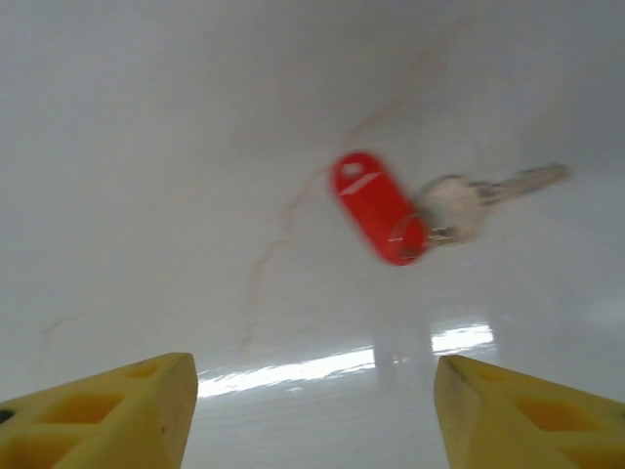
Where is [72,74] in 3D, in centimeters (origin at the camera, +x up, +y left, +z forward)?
(6.8, 10.2, 16.2)

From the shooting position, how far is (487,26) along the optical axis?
0.131m

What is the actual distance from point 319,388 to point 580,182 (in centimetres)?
13.4

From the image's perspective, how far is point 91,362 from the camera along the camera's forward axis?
194 mm

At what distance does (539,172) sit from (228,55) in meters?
0.125

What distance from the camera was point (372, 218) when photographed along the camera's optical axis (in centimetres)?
15.2

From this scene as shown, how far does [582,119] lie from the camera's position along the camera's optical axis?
0.435ft

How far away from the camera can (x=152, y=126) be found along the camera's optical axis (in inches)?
6.34

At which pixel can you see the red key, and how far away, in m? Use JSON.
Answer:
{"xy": [379, 208], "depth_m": 0.151}

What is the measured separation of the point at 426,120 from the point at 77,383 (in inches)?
5.20

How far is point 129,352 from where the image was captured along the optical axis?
189 millimetres

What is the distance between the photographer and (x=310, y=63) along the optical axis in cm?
14.5

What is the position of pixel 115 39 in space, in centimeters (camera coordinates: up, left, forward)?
(8.0, 8.0, 15.6)

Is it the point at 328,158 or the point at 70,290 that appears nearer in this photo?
the point at 328,158

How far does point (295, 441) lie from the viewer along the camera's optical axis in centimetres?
18.3

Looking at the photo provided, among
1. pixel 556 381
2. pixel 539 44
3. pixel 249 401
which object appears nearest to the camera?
pixel 539 44

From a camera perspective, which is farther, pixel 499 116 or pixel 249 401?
pixel 249 401

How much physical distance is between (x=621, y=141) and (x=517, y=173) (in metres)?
0.035
